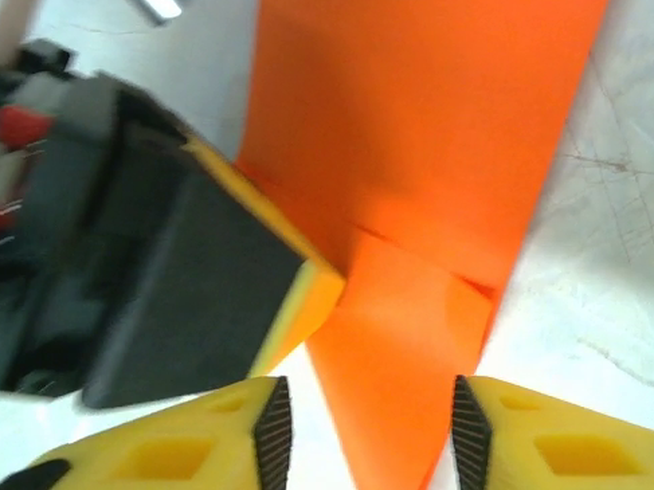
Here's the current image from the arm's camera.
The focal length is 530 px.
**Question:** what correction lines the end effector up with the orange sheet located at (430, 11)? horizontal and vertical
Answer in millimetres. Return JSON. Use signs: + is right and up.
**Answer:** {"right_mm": 16, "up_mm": 57}

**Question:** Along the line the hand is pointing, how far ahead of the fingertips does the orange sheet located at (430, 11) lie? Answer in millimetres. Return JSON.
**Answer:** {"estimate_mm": 82}

